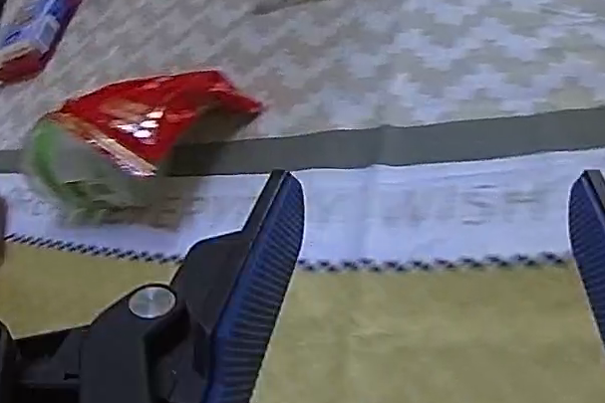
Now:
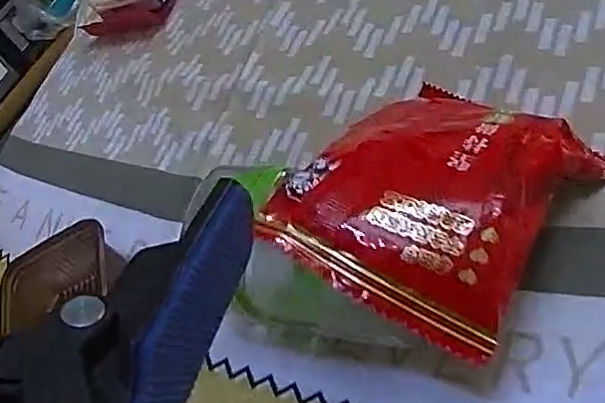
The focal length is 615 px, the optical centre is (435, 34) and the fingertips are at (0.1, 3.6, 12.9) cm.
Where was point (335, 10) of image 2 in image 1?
[142, 46]
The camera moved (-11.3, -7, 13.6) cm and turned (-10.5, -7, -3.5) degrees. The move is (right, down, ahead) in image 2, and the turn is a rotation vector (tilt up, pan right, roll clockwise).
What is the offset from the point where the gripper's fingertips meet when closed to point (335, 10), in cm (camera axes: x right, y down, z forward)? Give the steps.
Same point in image 1: (142, 46)
Lens distortion: too large to triangulate
Depth by eye ≈ 30.2 cm
Right of the camera = (x - centre x) · depth / focal length = (335 - 435) · 30.2 / 615 = -4.9 cm
Down from the camera = (y - centre y) · depth / focal length = (10 - 34) · 30.2 / 615 = -1.2 cm
From the fingertips = (right, down, depth) - fingertips = (-4.9, -1.2, 30.2) - (0.1, 3.6, 12.9) = (-5.0, -4.8, 17.3) cm
Between the fingers? no
